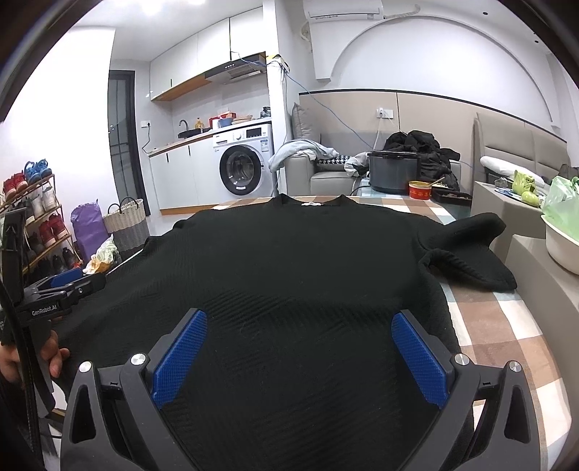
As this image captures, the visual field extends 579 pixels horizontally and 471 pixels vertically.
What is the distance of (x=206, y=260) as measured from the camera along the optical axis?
13.50 inches

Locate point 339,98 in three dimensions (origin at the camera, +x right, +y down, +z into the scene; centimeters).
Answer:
(58.8, -206.3, 251.8)

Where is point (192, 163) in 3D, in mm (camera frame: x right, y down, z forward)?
(-1364, -1115, 2523)

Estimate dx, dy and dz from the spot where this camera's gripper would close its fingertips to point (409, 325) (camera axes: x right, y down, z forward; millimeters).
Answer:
(54, 1, -35)

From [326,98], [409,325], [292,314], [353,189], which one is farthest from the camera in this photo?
[326,98]

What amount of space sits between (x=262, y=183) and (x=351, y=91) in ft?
6.095

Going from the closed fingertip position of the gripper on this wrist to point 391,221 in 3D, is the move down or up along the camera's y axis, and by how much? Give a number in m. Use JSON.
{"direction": "up", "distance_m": 0.094}

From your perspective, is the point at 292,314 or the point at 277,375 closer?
the point at 277,375

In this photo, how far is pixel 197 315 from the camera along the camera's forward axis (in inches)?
4.14

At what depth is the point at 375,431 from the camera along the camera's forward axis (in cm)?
10.6

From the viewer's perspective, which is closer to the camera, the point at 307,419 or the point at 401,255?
the point at 307,419

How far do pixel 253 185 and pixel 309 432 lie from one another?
7.628 feet

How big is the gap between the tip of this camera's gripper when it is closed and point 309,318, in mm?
96

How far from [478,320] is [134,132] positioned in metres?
3.859

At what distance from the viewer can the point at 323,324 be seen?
210 mm

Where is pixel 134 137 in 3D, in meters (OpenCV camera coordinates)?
(-2.431, -1.650, 2.337)

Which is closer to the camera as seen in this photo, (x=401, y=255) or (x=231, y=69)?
(x=401, y=255)

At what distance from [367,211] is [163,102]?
157.55 inches

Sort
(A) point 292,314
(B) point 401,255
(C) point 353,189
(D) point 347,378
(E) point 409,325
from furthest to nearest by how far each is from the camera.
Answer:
(C) point 353,189, (B) point 401,255, (A) point 292,314, (D) point 347,378, (E) point 409,325

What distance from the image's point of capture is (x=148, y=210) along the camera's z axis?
2819mm

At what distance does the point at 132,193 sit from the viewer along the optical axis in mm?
2504

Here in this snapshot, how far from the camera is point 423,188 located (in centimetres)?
93.8

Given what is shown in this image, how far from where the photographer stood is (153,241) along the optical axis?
412mm

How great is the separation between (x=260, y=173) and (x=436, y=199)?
1.707 m

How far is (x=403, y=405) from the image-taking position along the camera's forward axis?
120 mm

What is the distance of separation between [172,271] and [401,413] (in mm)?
349

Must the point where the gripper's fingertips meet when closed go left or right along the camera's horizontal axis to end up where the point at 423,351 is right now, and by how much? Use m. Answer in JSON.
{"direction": "right", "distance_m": 0.052}
